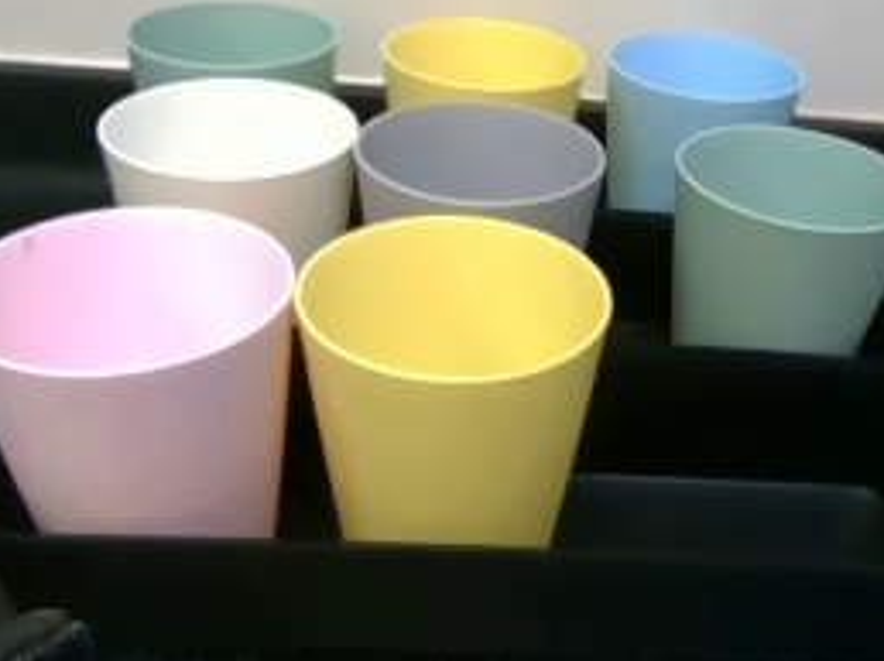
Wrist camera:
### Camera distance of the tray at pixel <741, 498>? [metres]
0.349 m

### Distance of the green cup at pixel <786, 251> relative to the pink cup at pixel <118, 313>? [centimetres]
18.1 cm

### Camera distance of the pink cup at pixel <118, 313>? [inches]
11.1 in

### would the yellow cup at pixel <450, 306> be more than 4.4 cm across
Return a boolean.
True

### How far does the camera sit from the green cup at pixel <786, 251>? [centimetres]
31.7 cm

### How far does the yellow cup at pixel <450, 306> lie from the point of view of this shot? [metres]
0.295 m

